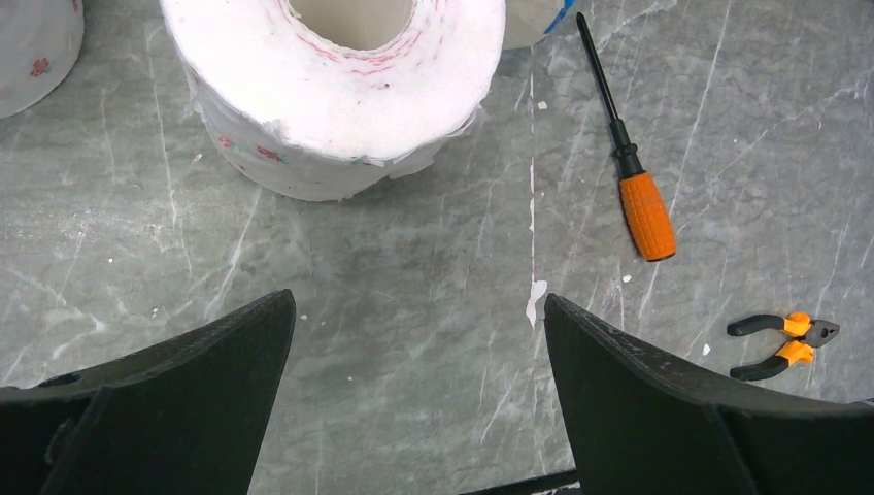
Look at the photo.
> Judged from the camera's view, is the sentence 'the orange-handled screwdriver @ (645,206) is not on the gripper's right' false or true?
false
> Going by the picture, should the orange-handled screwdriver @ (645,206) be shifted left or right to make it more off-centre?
right
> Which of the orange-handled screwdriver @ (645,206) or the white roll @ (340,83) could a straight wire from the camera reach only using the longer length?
the orange-handled screwdriver
